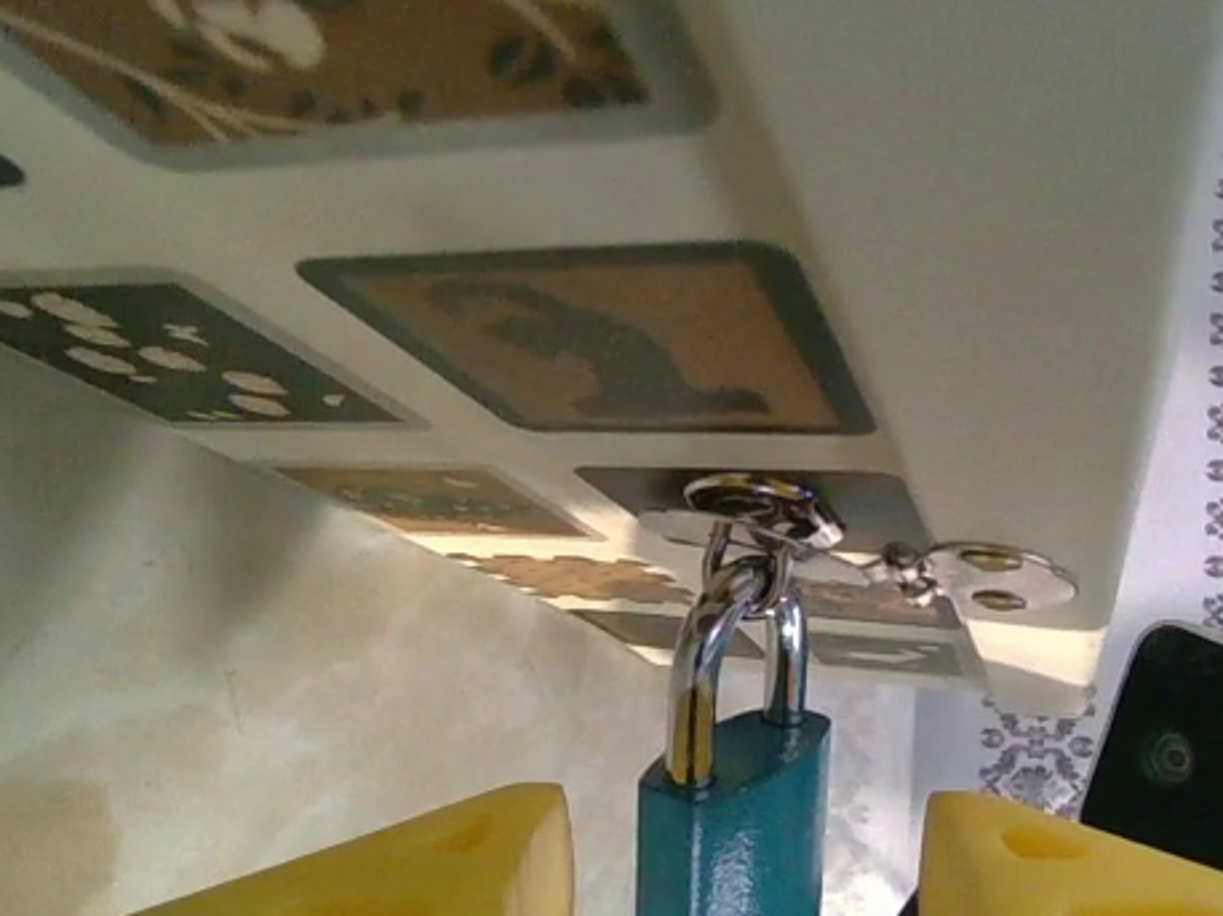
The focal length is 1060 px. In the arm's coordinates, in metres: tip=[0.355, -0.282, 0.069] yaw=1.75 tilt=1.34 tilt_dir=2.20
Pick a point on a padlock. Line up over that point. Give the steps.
Padlock: pixel (735, 797)
Spot straight below the gripper: (747, 840)
Error right in the image ≈ -0.002 m
Error up in the image ≈ 0.004 m
Image right, in the arm's axes = (cos(yaw), sin(yaw)) = (cos(1.75), sin(1.75)) = (-0.178, 0.984)
Image up, in the arm's axes = (-sin(yaw), cos(yaw)) = (-0.984, -0.178)
Move = error right · image right + error up · image up = -0.002 · (-0.178, 0.984) + 0.004 · (-0.984, -0.178) = (-0.004, -0.003) m
Goal = tip + move = (0.355, -0.282) + (-0.004, -0.003) = (0.351, -0.285) m
Distance to move = √((-0.004)² + (-0.003)²) = 0.005 m
Lined up before the move (within 0.02 m)? 0.005 < 0.02, so yes
